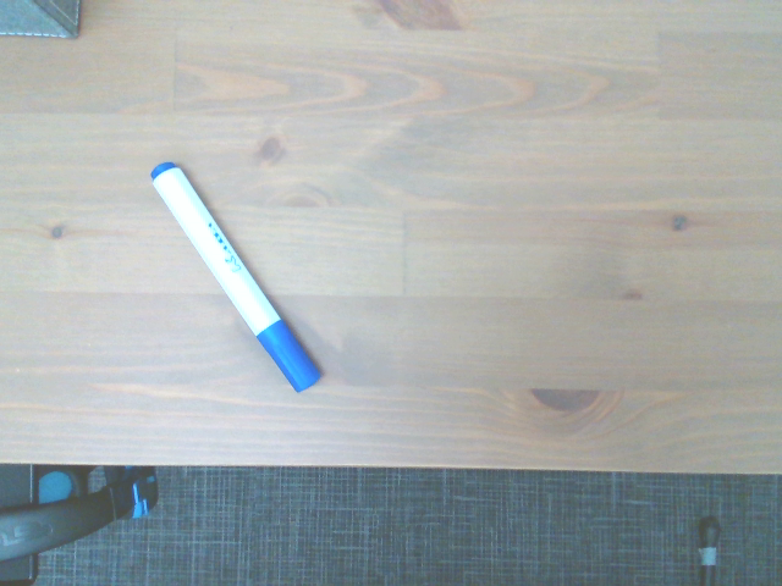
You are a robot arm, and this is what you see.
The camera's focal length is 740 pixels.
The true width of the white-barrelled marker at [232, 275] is 1.5 cm.
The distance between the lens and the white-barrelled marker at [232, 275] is 36.3 cm.
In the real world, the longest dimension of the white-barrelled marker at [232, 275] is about 13.2 cm.
